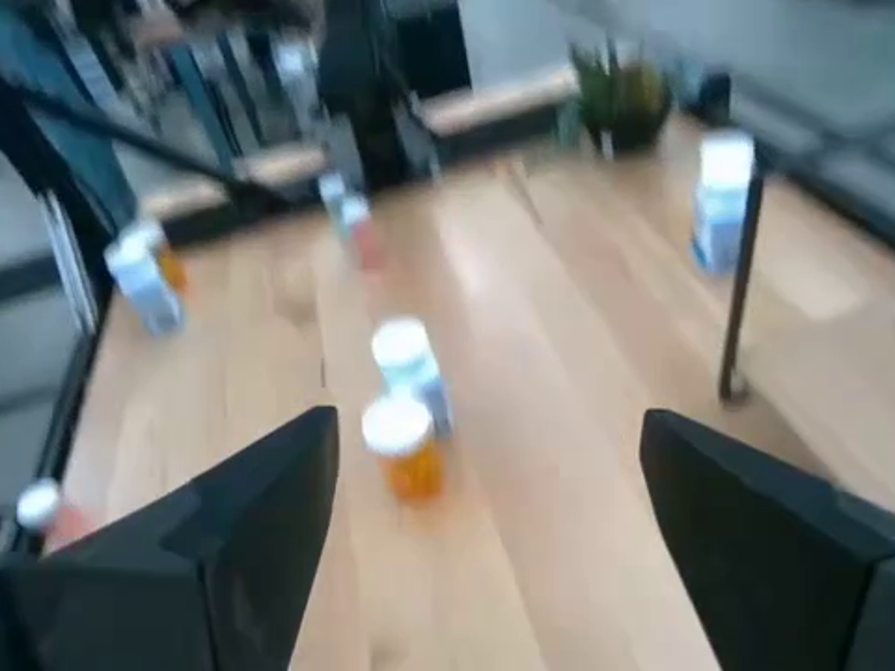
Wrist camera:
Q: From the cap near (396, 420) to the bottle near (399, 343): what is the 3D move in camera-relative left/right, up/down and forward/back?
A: right: 0.1 cm, then up: 4.9 cm, then forward: 2.6 cm
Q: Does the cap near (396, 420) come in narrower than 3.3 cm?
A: no
